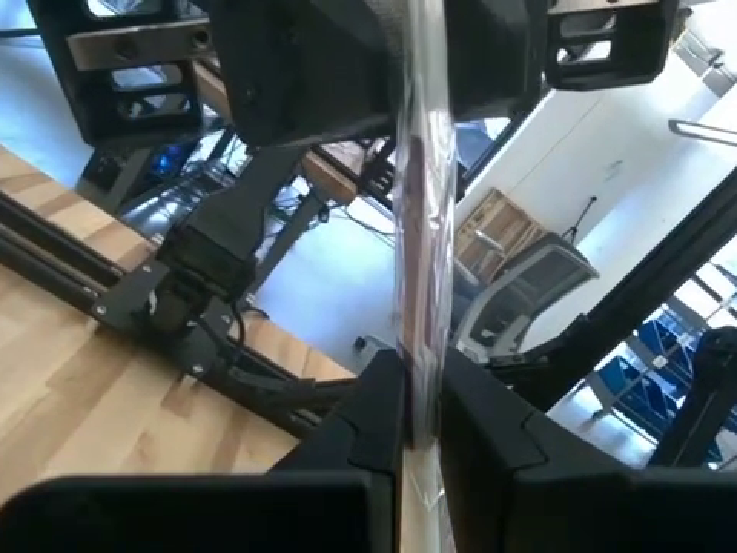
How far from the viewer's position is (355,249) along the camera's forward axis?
4.06m

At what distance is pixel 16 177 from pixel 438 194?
0.66m

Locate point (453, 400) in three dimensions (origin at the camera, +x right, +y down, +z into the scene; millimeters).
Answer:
(14, 20, 80)

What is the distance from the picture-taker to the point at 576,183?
4.58 meters

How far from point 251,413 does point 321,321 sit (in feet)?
7.17

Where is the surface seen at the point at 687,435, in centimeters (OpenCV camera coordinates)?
(39.2, 19.5, 59.8)

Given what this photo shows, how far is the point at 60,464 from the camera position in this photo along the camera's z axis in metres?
0.36

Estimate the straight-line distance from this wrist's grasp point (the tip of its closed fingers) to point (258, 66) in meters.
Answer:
0.08

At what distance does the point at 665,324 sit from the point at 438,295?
5.14 meters

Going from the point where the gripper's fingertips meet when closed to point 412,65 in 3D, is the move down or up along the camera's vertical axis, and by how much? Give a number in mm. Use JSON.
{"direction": "up", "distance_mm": 57}

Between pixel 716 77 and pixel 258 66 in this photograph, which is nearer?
pixel 258 66

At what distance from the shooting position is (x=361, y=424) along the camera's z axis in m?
0.07

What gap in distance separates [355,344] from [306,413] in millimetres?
2200

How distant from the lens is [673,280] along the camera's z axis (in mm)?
473

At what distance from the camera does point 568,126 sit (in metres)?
4.53

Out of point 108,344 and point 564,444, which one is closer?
point 564,444

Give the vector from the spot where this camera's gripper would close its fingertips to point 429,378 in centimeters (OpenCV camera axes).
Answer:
(0.0, -0.1, -1.8)

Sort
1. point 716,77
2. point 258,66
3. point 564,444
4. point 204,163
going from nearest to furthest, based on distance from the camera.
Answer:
1. point 564,444
2. point 258,66
3. point 204,163
4. point 716,77

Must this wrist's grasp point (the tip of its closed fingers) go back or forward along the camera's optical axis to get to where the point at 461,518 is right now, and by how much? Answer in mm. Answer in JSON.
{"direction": "back", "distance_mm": 33}

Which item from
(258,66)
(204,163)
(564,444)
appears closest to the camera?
(564,444)

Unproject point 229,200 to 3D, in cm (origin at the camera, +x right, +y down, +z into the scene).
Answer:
(-13.2, -7.2, 47.6)

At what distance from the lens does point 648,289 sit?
1.571 feet

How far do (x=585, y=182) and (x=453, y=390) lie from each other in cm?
496.7

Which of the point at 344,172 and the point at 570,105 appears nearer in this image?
the point at 344,172

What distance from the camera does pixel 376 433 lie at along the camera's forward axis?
67 millimetres

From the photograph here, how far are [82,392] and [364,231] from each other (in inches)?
167.62

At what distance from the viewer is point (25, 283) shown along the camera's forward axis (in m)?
0.47
